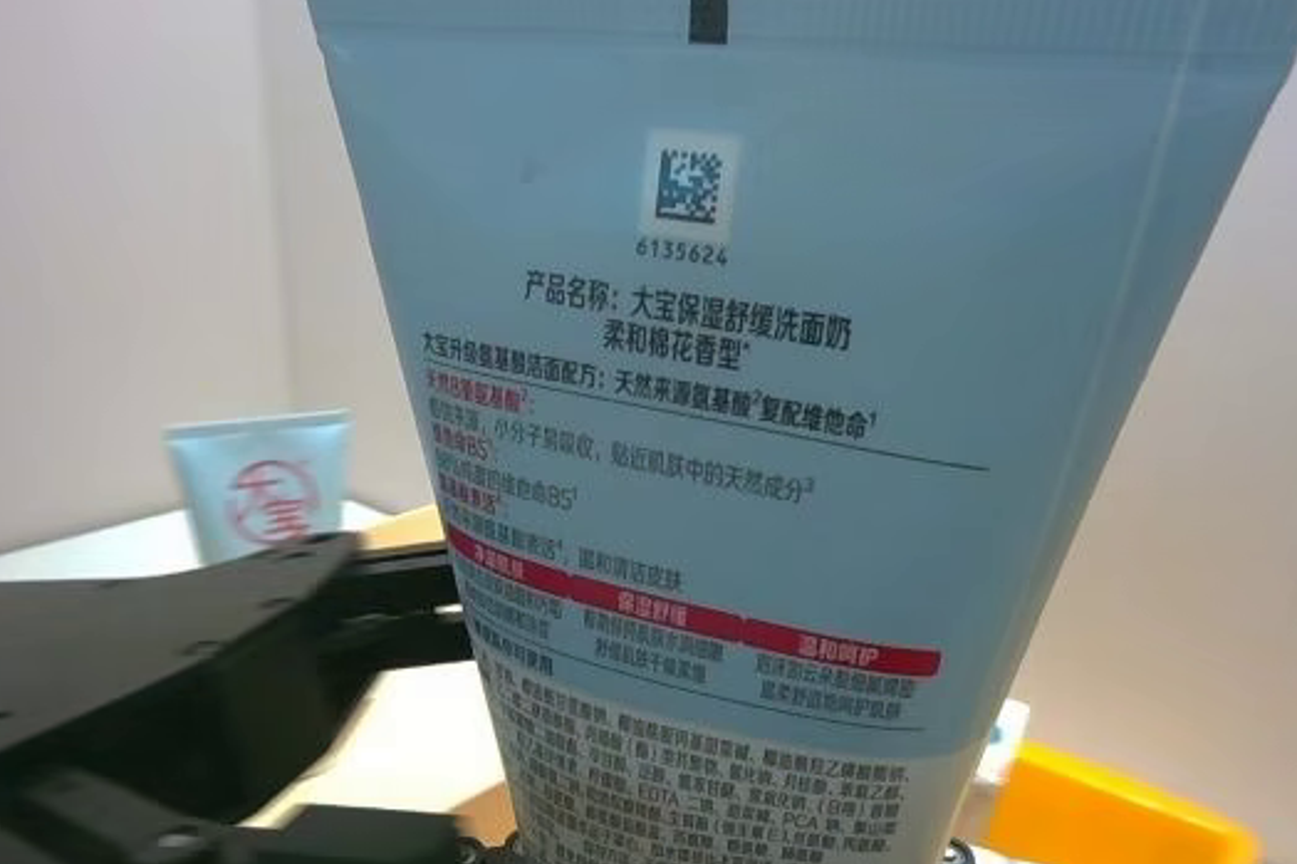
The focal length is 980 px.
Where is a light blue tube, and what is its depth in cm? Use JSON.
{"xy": [263, 479], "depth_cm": 43.4}
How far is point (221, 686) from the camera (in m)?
0.128
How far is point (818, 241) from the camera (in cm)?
7.3
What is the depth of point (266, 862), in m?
0.088
